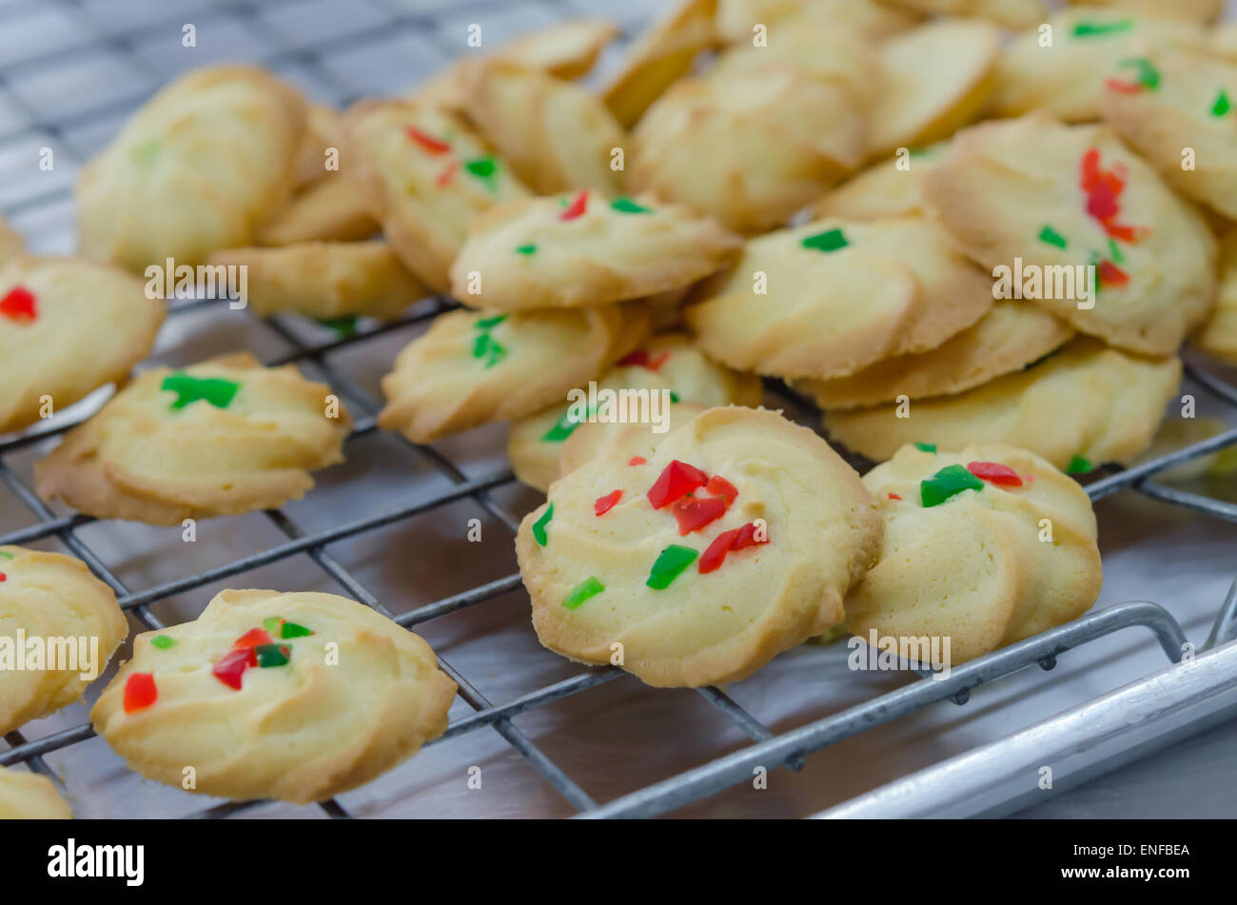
**Question:** Which would measure longer end to end, the green candied fruit piece at pixel (199, 389) or the cookie at pixel (699, 550)?
**Answer:** The cookie.

**Question:** I'm wondering how far the cookie at pixel (699, 550) is from the green candied fruit piece at pixel (199, 389). Give it in centimetres.
**Answer:** ~9.9 cm.

**Question:** Camera-to-green candied fruit piece at pixel (199, 389) range? Give it in centimetres.
**Answer:** ~37.7 cm.

